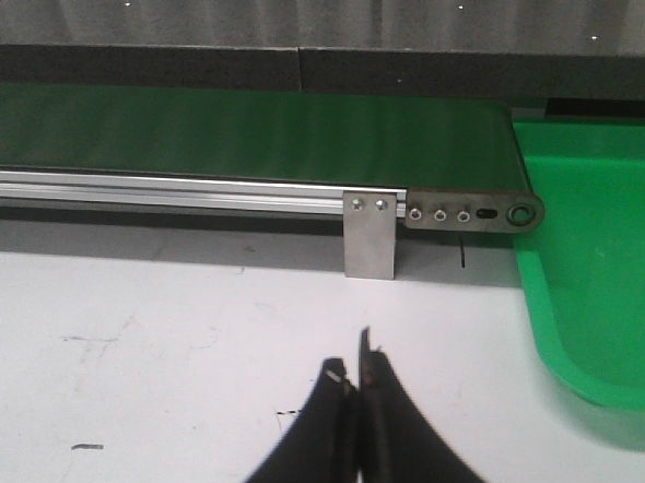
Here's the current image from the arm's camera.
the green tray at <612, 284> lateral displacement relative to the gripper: right by 6.7 inches
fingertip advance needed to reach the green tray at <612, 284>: 9.1 inches
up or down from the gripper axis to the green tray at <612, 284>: down
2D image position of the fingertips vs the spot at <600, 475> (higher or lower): higher
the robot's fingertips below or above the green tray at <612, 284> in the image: below
